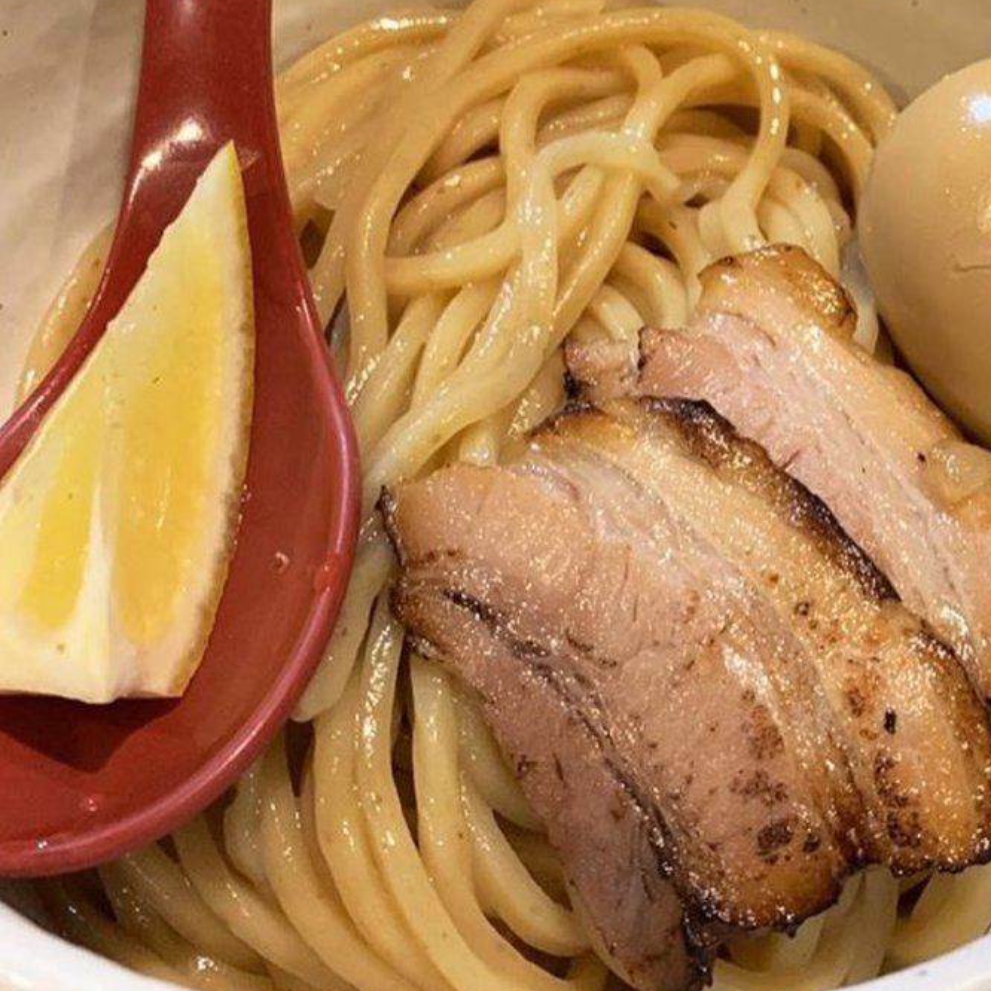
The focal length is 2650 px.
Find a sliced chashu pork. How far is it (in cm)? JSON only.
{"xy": [692, 679], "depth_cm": 28.5}
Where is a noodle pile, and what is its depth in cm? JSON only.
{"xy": [459, 366], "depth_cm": 32.9}
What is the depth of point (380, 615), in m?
0.308
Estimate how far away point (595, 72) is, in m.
0.358
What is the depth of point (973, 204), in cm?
31.6
